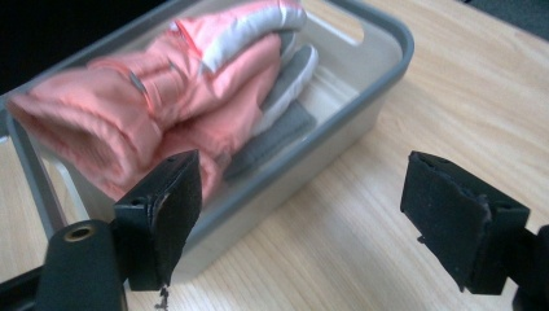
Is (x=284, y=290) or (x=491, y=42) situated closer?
(x=284, y=290)

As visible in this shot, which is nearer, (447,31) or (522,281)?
(522,281)

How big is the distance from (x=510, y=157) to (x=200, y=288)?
0.28 metres

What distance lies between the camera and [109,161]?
5.11 inches

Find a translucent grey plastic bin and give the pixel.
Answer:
(363,123)

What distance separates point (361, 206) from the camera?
23.4cm

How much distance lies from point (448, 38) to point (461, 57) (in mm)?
31

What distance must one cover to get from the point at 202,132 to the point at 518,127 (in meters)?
0.28

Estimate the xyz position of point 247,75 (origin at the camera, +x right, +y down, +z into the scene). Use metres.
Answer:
(-0.018, -0.055, 0.194)

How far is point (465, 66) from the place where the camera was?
290 mm

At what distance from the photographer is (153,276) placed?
66 mm

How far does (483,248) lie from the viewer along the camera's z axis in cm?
6.5

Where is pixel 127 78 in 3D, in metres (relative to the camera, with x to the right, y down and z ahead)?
(-0.072, -0.038, 0.138)

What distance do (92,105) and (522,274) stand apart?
6.02 inches

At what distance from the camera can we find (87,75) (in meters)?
0.13

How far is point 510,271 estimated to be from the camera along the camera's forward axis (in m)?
0.06

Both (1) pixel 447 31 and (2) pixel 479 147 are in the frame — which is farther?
(1) pixel 447 31

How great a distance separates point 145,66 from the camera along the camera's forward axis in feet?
0.48
